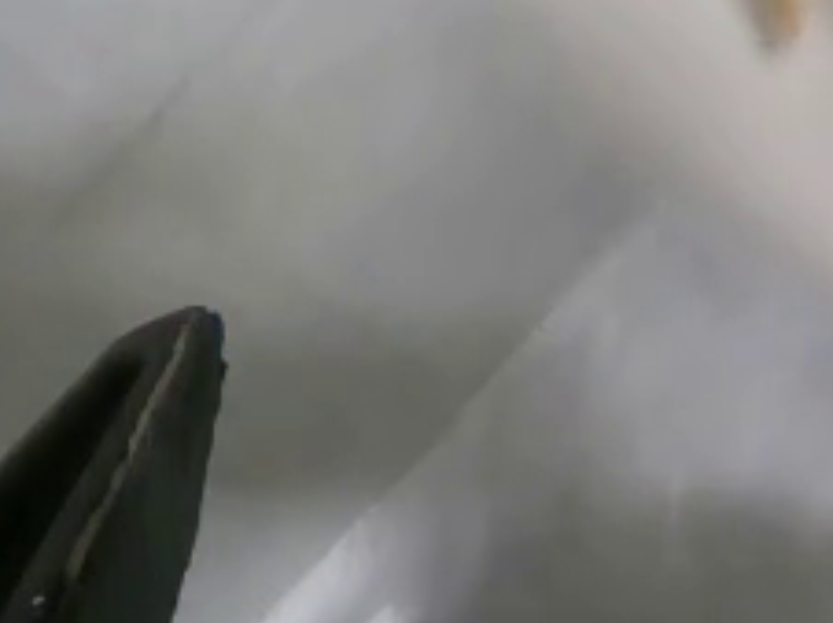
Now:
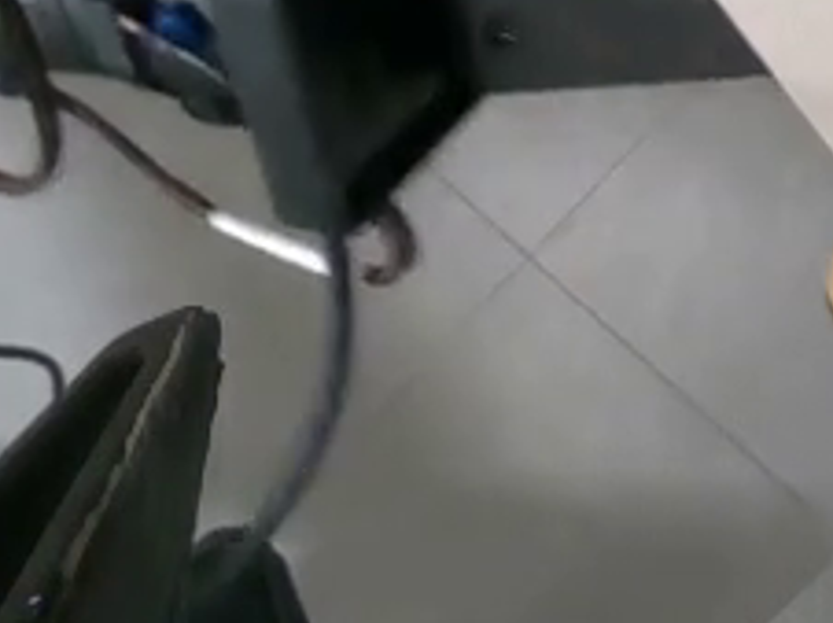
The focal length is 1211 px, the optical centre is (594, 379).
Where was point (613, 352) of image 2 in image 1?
[279, 182]
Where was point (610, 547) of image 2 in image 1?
[293, 366]
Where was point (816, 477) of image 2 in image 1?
[490, 286]
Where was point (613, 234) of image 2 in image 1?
[268, 67]
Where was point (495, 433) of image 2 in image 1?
[164, 269]
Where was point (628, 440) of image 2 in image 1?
[302, 266]
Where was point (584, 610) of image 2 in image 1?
[273, 426]
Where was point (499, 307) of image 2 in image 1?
[154, 146]
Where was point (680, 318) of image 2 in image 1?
[344, 147]
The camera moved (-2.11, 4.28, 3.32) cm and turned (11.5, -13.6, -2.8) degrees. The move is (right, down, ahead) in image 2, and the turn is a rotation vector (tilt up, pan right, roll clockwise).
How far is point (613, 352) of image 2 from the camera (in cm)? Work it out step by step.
Match in image 1: (279, 182)
Lens distortion: small
With the camera's turn undone = (279, 182) rotated by (-11.5, 13.6, 2.8) degrees = (580, 423)
Shift in y = 423 - 352 = 71 px
Pixels from centre = 423 - 379 = 44 px
Depth = (focal length * move down - pixels from centre * move ahead) / shift = (1211 * 4.28 - 44 * 3.32) / 71 = (5183.08 - 146.08) / 71 = 5037 / 71 = 70.9 cm
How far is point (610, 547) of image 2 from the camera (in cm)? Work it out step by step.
Match in image 1: (293, 366)
Lens distortion: small
With the camera's turn undone = (293, 366) rotated by (-11.5, 13.6, 2.8) degrees = (580, 602)
Shift in y = 602 - 547 = 55 px
Pixels from centre = 602 - 379 = 223 px
Depth = (focal length * move down - pixels from centre * move ahead) / shift = (1211 * 4.28 - 223 * 3.32) / 55 = (5183.08 - 740.36) / 55 = 4442.72 / 55 = 80.8 cm
